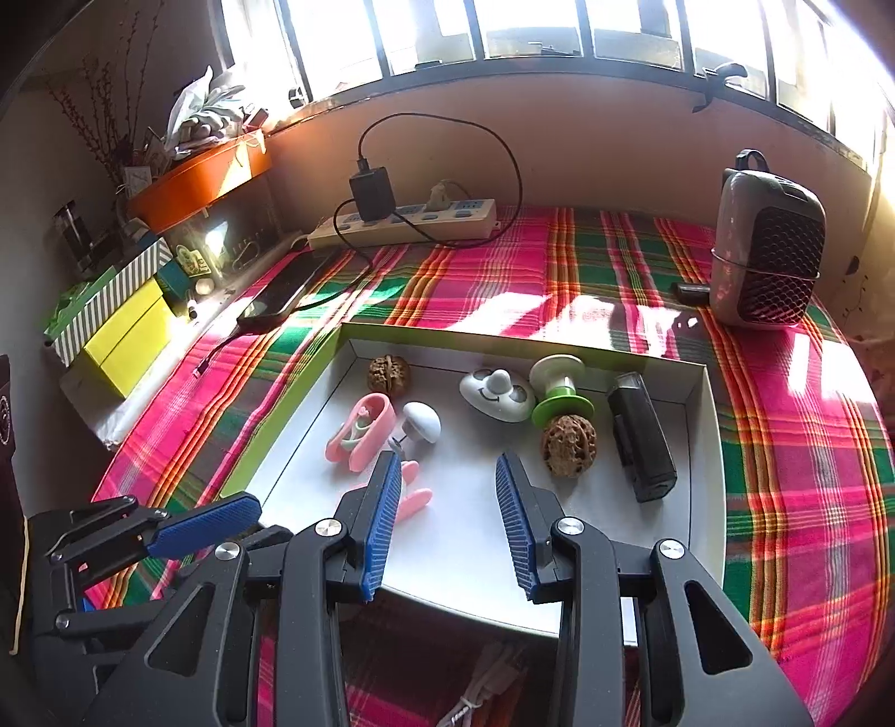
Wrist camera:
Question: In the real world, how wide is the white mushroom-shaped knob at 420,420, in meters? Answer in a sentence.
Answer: The true width of the white mushroom-shaped knob at 420,420 is 0.019 meters.

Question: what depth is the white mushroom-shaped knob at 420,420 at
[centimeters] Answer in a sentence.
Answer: Relative to the camera, the white mushroom-shaped knob at 420,420 sits at a depth of 18.3 centimeters.

